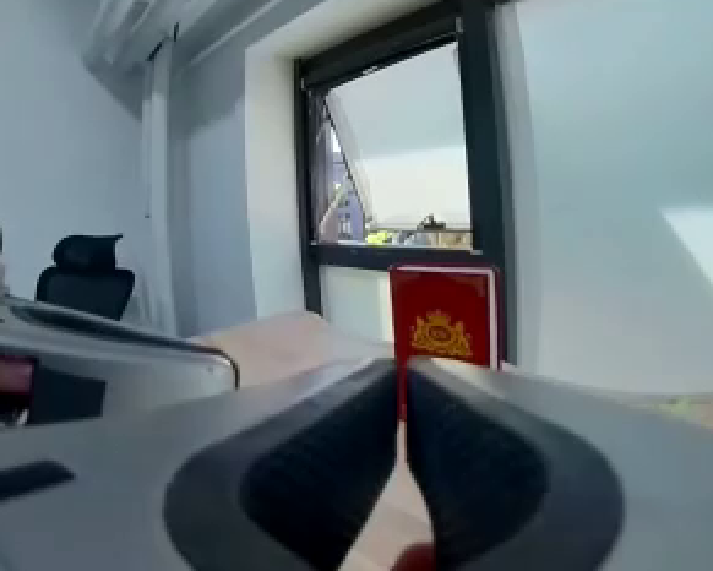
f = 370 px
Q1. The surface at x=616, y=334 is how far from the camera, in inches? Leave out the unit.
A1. 37

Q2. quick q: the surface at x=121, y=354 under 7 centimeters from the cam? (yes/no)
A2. No

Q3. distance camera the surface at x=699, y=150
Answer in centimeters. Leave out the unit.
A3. 65

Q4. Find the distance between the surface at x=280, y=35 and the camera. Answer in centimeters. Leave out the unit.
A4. 121

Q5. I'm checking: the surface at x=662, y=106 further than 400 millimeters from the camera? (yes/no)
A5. Yes

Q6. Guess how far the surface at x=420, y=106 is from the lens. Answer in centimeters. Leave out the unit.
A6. 126

